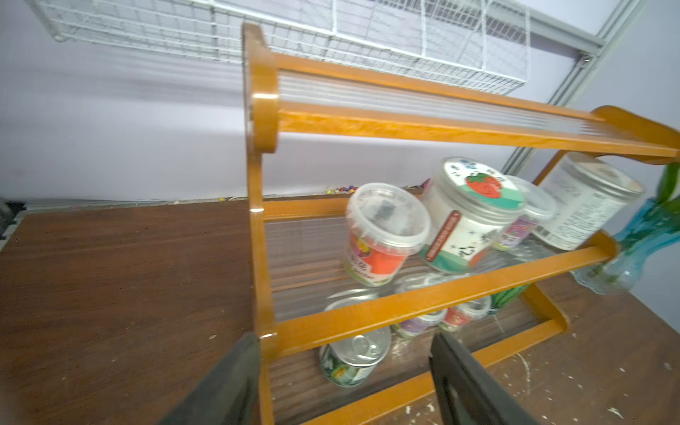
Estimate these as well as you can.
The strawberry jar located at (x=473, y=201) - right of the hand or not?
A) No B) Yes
B) Yes

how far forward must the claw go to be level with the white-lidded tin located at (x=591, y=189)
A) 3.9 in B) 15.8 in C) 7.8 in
C) 7.8 in

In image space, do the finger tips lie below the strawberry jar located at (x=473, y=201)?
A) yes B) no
A) yes

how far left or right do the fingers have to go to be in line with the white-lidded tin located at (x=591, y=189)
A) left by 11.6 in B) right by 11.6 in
B) right by 11.6 in

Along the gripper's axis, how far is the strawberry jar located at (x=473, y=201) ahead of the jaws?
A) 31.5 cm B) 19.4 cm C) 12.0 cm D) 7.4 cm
C) 12.0 cm

